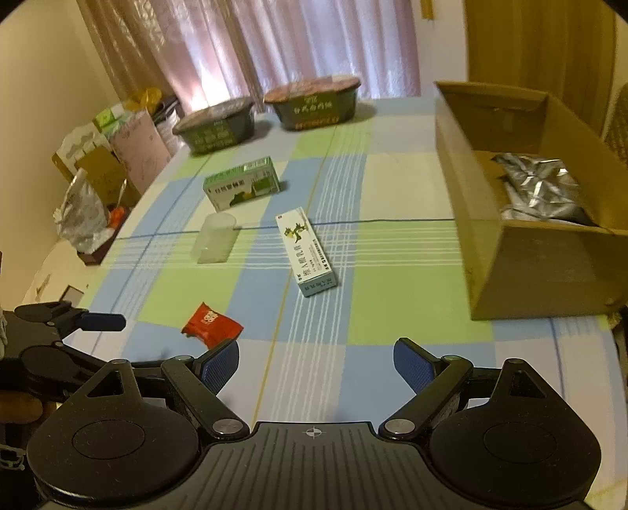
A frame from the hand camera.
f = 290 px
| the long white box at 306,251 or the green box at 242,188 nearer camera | the long white box |
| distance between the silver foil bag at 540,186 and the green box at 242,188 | 43.7 centimetres |
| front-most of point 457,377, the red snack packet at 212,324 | point 457,377 |
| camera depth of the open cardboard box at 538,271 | 18.8 centimetres |
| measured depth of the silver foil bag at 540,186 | 28.3 centimetres |
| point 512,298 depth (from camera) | 22.1 centimetres |
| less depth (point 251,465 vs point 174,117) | point 251,465 |
